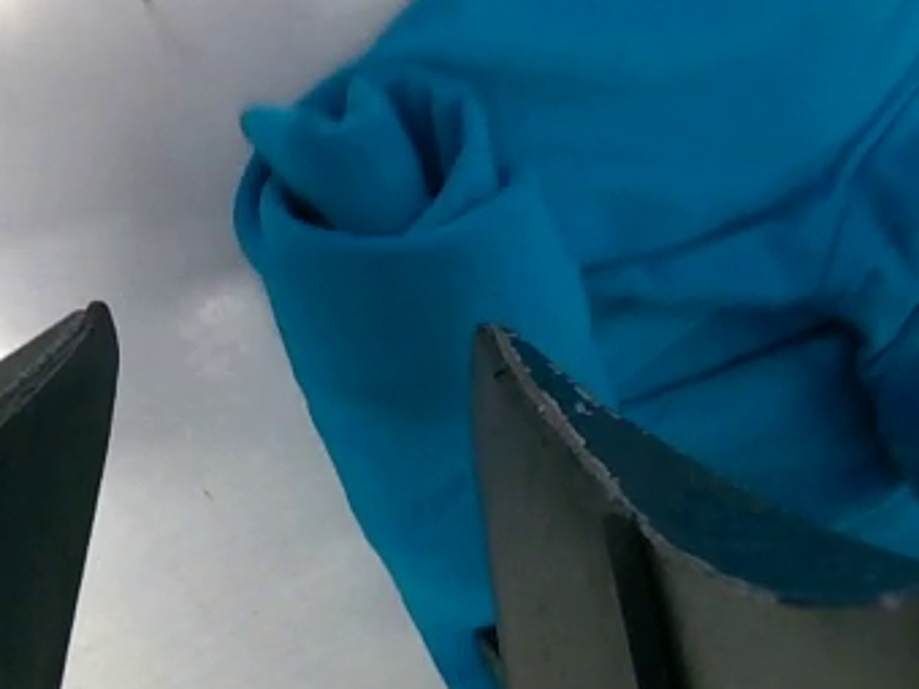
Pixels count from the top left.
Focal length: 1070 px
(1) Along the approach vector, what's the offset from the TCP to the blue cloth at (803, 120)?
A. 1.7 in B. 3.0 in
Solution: B
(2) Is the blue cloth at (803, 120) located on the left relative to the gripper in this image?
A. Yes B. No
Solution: B
